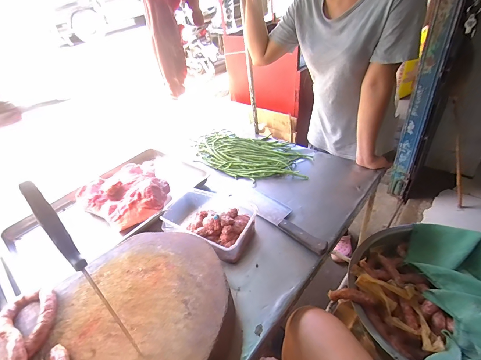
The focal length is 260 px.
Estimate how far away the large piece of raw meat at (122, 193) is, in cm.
86.0
